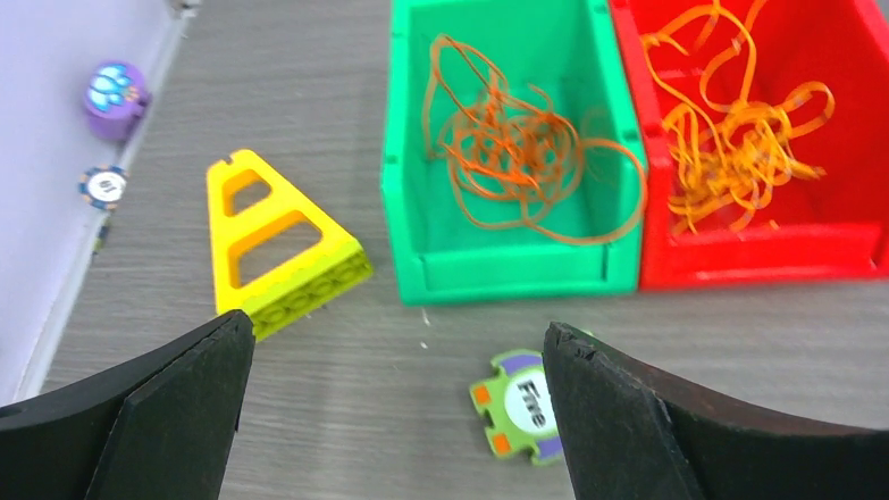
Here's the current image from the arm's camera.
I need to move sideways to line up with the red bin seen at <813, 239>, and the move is 0.194 m right.
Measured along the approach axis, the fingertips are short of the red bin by 0.076 m.
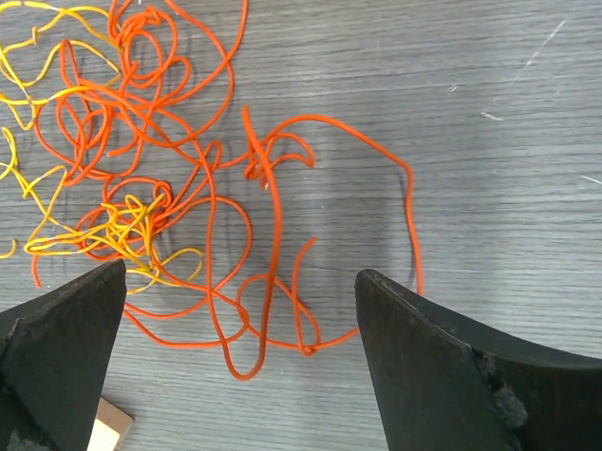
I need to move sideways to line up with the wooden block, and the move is 0.061 m left.
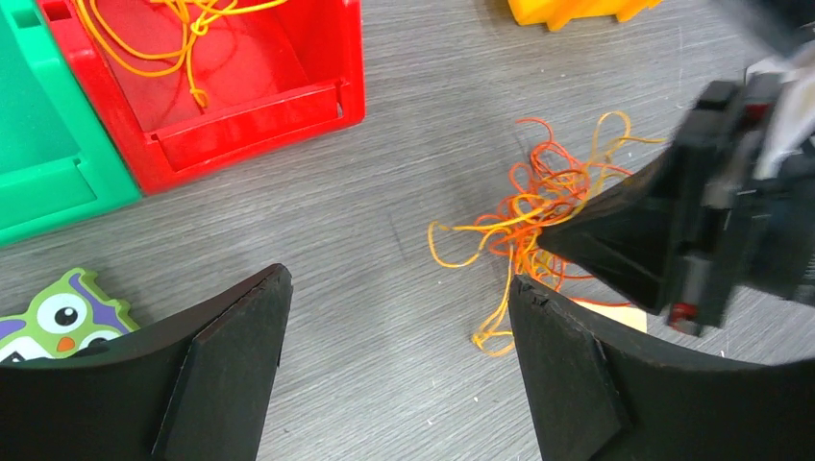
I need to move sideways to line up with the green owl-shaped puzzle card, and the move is 0.143 m left.
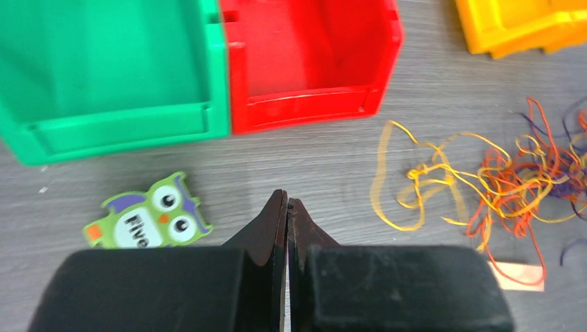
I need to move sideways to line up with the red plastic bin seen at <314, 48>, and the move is 0.023 m right.
